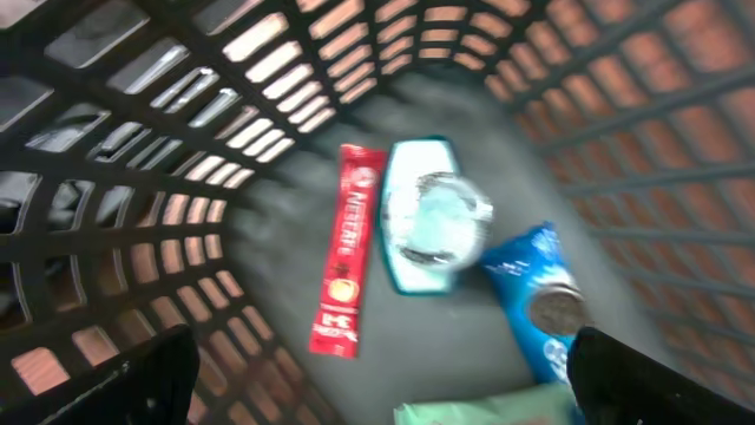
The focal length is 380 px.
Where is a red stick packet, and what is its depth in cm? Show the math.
Location: (348, 250)
Opposite edges: (332, 354), (365, 148)
Size in the image = √((365 - 332)² + (354 - 148)²) = 209 px
Physical size ≈ 15.6 cm
Depth = focal length · physical size / size in the image = 380 · 15.6 / 209 = 28.4 cm
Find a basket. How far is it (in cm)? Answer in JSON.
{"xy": [140, 177], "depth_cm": 18.2}
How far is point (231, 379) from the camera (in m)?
0.213
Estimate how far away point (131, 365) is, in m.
0.076
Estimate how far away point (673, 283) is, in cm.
23.9
